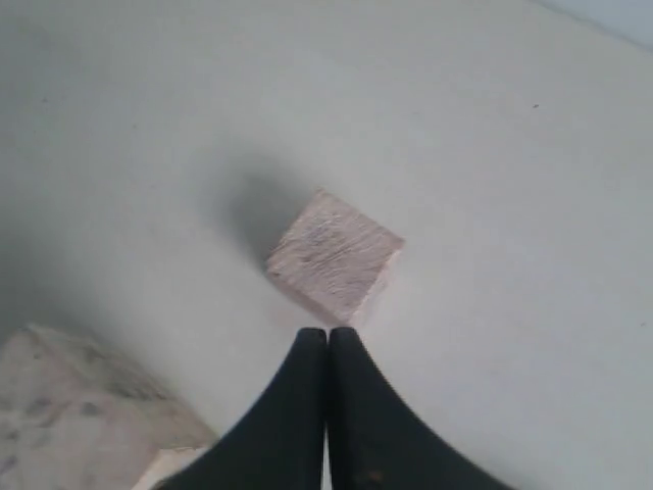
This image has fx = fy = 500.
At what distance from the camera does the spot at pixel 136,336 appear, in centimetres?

The z-distance from the camera to the spot at pixel 136,336 is 27.1 cm.

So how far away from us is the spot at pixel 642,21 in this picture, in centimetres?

The spot at pixel 642,21 is at a depth of 30.4 cm.

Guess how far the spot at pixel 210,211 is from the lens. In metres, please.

The range from the camera to the spot at pixel 210,211 is 0.295 m.

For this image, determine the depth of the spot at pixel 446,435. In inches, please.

The distance between the lens and the spot at pixel 446,435 is 9.5 in.

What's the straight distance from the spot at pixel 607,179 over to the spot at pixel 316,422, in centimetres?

The straight-line distance between the spot at pixel 607,179 and the spot at pixel 316,422 is 26.4 cm.

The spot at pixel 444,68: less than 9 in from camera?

No

